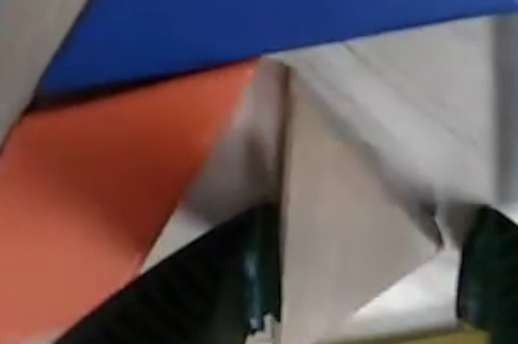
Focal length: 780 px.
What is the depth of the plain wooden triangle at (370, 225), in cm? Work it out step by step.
Real size ~ 2.4 cm
Endpoints: (280, 220), (431, 229)
Size in pixels = sqrt((431 - 280)**2 + (229 - 220)**2) = 151 px
Depth = focal length * real size / size in pixels = 780 * 2.4 / 151 = 12.4 cm
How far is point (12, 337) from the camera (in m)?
0.125
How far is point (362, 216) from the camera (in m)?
0.121
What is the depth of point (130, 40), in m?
0.107
